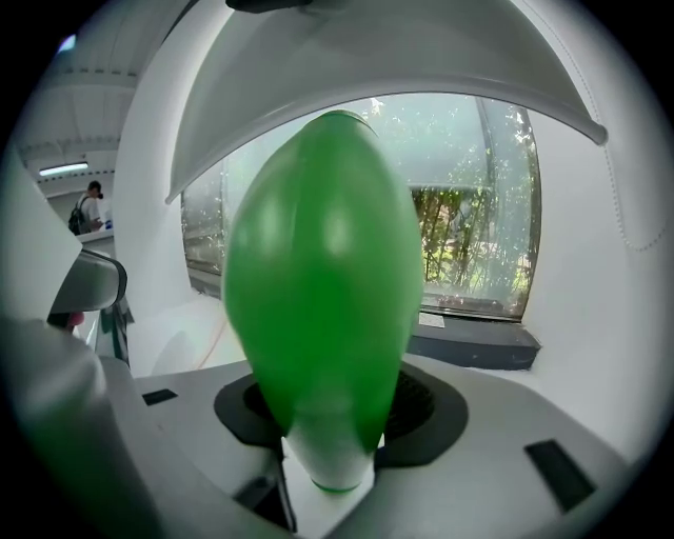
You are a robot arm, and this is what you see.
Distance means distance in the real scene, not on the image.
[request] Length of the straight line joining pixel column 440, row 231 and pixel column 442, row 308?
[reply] The distance from pixel column 440, row 231 to pixel column 442, row 308 is 170 mm.
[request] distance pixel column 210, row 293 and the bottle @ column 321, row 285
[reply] In the real scene, pixel column 210, row 293 and the bottle @ column 321, row 285 are separated by 532 mm, point to point.
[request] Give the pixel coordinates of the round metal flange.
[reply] I don't see any round metal flange in this image.
